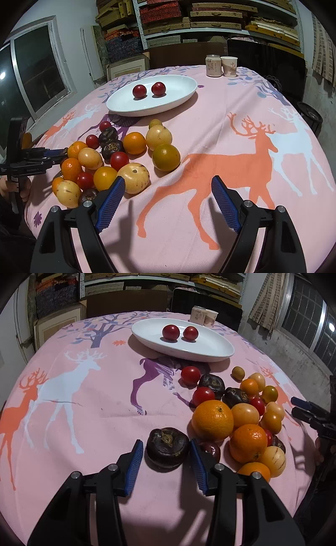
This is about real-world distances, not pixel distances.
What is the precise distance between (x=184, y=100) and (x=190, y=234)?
0.811 ft

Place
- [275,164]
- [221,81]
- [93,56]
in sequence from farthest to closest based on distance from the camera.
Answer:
[93,56] → [221,81] → [275,164]

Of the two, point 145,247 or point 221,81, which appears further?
point 221,81

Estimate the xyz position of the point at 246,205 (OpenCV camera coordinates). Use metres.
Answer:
(0.051, 0.041, 0.067)

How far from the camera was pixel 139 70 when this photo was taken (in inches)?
51.66

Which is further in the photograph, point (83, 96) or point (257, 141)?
point (83, 96)

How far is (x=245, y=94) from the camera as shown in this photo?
28.7 cm

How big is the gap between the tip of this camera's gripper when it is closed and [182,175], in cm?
3.3

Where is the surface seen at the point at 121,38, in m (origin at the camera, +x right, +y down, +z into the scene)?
(-0.623, -1.384, 1.196)

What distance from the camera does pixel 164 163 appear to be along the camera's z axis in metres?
0.15

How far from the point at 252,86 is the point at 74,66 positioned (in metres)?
1.68

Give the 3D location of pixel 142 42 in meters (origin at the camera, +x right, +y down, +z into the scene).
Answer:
(-0.313, -1.188, 1.162)

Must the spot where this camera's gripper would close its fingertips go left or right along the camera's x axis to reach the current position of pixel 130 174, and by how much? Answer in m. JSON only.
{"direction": "left", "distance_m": 0.046}

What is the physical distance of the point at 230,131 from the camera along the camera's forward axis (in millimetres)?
207

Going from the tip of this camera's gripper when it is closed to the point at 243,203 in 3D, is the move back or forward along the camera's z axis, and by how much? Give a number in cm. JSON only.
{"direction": "back", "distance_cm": 5.9}

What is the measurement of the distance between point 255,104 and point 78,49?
179.0 centimetres

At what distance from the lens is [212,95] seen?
0.32 metres

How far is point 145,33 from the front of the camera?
1059 millimetres

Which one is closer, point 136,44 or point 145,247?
point 145,247

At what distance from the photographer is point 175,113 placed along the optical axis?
10.74 inches

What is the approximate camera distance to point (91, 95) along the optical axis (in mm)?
530

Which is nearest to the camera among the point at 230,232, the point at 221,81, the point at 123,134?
the point at 230,232

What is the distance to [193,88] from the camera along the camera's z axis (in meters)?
0.30

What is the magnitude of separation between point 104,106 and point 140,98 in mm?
146

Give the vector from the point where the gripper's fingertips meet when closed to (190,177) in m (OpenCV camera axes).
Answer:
(0.027, 0.007, 0.032)

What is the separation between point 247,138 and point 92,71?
70.98 inches
